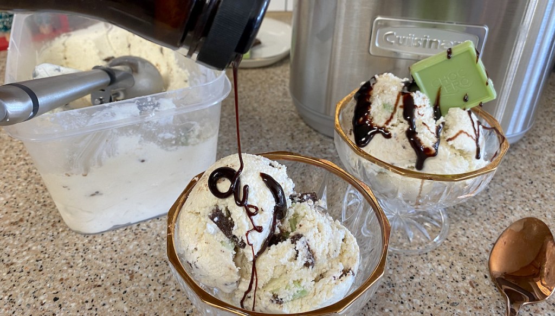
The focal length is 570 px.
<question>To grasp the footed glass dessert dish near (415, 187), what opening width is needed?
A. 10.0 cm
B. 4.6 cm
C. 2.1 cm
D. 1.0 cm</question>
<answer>A</answer>
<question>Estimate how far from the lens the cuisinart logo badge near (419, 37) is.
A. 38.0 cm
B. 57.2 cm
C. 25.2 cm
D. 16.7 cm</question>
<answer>A</answer>
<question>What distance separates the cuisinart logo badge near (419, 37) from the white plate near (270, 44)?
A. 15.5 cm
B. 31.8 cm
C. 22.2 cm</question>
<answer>C</answer>
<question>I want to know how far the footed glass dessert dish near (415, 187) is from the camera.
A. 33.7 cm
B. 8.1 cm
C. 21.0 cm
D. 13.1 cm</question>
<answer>A</answer>
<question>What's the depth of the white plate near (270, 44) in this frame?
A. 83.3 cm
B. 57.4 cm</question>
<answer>B</answer>
